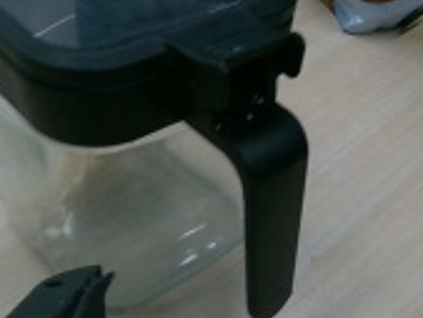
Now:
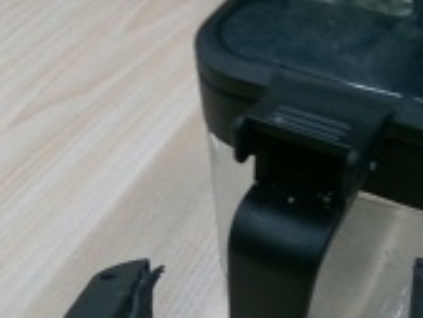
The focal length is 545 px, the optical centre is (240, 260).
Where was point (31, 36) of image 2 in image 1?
hidden
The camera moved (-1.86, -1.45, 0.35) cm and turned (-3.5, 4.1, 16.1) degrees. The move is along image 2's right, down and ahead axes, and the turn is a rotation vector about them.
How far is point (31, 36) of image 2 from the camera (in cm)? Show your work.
In image 1: hidden, so can't triangulate
Estimated depth ≈ 28.6 cm
